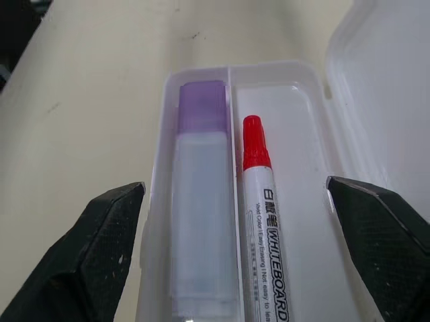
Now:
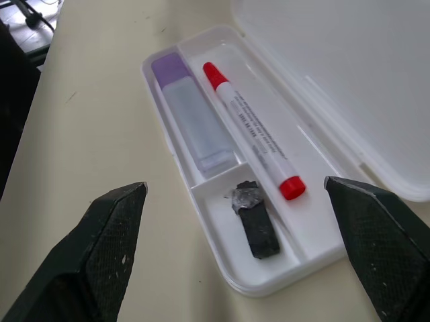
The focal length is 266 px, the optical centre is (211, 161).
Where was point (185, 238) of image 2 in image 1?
out of view
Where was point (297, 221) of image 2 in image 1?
out of view
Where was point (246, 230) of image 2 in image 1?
out of view
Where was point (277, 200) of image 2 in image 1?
out of view
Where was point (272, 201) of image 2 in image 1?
out of view
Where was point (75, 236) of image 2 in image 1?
on the gripper
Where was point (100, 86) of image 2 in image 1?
[111, 84]
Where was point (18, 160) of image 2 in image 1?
out of view
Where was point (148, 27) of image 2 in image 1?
[207, 18]
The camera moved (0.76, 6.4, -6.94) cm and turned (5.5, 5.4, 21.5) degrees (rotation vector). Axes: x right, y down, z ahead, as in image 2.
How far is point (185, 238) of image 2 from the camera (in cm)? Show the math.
Same point in image 1: out of view, so can't triangulate
Depth ~ 15.0 cm
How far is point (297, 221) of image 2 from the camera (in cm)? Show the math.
Same point in image 1: out of view, so can't triangulate
Depth ~ 14.2 cm
